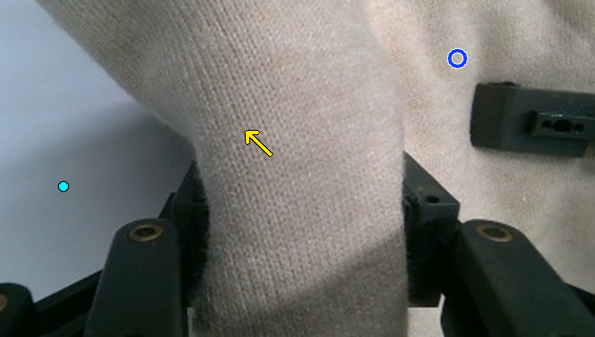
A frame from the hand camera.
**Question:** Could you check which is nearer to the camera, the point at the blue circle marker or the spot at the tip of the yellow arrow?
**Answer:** the spot at the tip of the yellow arrow

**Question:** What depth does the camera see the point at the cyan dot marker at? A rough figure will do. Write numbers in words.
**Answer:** six inches

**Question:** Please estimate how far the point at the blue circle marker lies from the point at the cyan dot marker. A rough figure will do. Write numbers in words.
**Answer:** six inches

